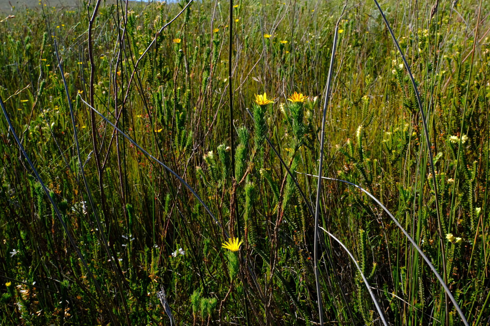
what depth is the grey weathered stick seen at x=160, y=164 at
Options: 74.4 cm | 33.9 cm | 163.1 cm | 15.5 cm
74.4 cm
